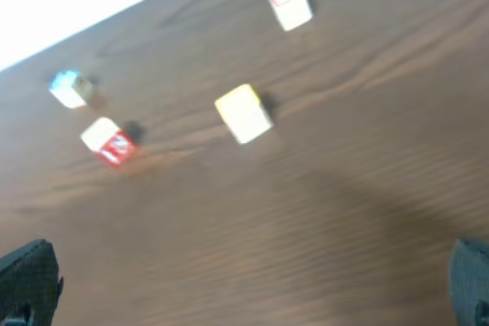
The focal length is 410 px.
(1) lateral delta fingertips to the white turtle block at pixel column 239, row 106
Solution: 0.008 m to the left
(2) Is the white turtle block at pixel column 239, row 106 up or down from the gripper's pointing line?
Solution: down
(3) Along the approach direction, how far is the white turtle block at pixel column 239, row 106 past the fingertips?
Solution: roughly 0.225 m
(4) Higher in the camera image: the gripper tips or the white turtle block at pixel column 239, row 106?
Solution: the white turtle block at pixel column 239, row 106
